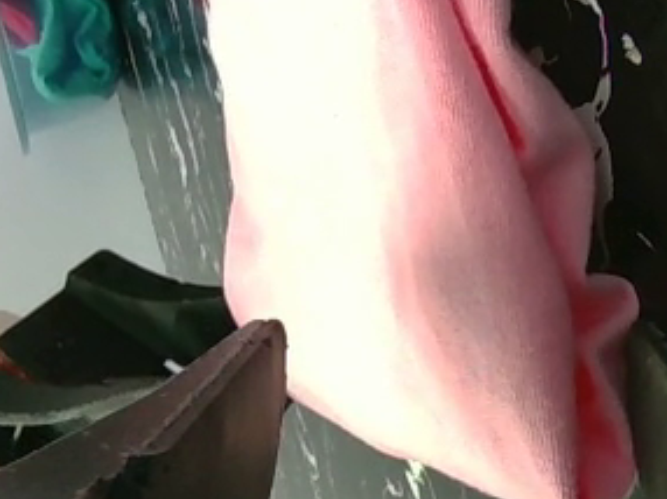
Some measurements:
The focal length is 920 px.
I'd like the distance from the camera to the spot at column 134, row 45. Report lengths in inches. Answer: 24.6 inches
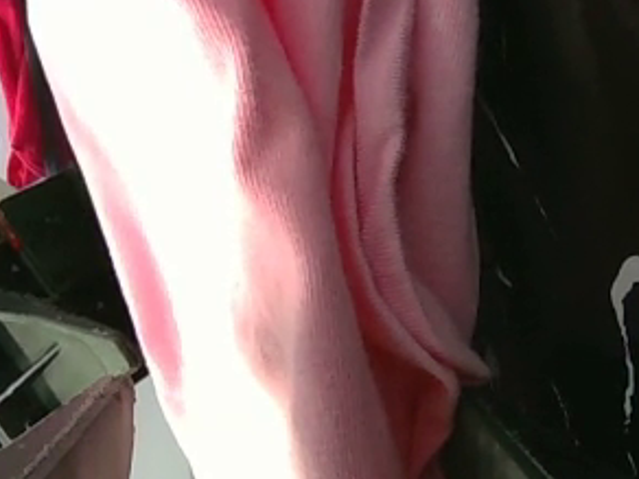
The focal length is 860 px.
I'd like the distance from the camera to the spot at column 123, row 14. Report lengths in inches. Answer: 5.4 inches
